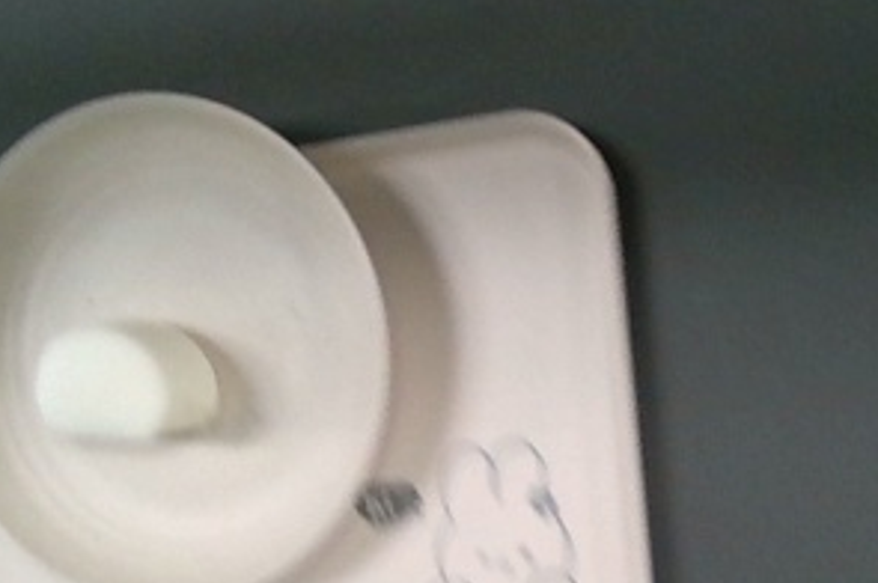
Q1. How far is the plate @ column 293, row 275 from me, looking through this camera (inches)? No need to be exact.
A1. 18 inches

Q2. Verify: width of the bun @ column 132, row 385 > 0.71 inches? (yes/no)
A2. yes

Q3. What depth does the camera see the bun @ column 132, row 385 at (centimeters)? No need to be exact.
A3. 43 centimeters

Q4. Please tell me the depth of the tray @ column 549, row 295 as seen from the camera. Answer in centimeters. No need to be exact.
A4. 44 centimeters

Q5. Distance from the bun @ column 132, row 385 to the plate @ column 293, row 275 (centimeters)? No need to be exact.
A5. 8 centimeters

